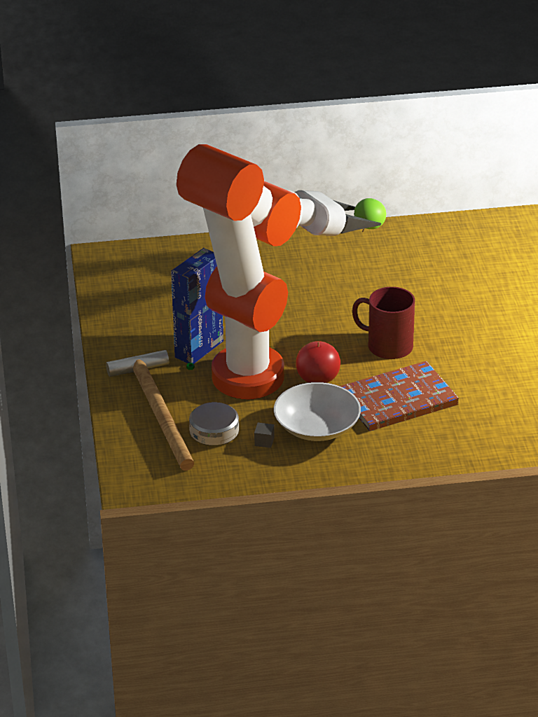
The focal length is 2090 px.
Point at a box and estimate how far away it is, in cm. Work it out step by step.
Position in the image: (193, 309)
Edge pixels: (194, 253), (199, 359)
Size in the image = √((199 − 194)² + (359 − 253)²) = 106 px
Physical size ≈ 20.0 cm
Distance from the camera = focal length × physical size / size in the image = 2090 × 20.0 / 106 = 394.3 cm
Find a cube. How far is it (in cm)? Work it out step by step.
Position in the image: (264, 435)
Edge pixels: (263, 446), (265, 424)
Size in the image = √((265 − 263)² + (446 − 424)²) = 22 px
Physical size ≈ 3.8 cm
Distance from the camera = focal length × physical size / size in the image = 2090 × 3.8 / 22 = 361.0 cm
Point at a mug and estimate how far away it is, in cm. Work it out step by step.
Position in the image: (389, 321)
Edge pixels: (381, 357), (384, 287)
Size in the image = √((384 − 381)² + (357 − 287)²) = 70 px
Physical size ≈ 12.7 cm
Distance from the camera = focal length × physical size / size in the image = 2090 × 12.7 / 70 = 379.2 cm
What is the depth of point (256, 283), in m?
3.580
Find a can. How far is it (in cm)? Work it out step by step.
Position in the image: (214, 423)
Edge pixels: (189, 424), (238, 424)
Size in the image = 238 − 189 = 49 px
Physical size ≈ 8.4 cm
Distance from the camera = focal length × physical size / size in the image = 2090 × 8.4 / 49 = 358.3 cm
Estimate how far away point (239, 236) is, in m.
3.489
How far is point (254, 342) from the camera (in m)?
3.657
